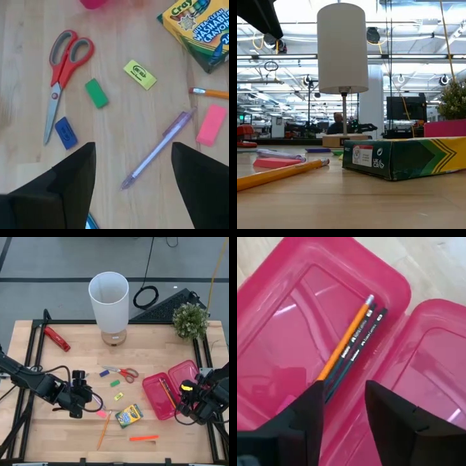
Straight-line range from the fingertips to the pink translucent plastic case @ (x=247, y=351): 14.8 cm.
